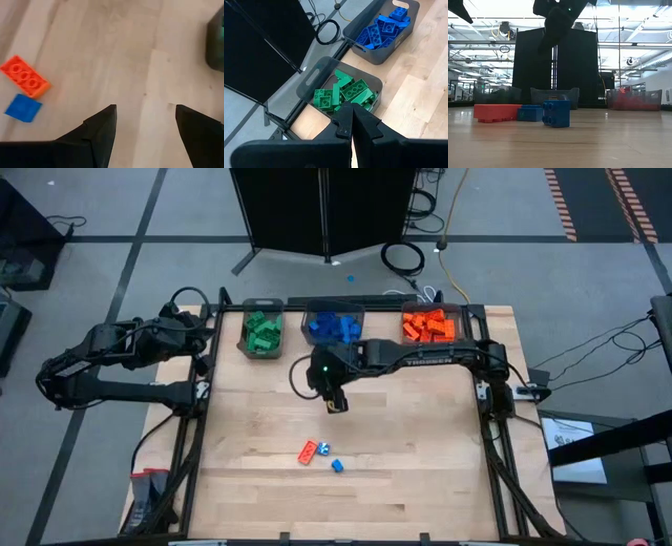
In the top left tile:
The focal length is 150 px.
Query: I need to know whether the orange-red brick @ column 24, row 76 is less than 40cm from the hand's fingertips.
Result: Yes.
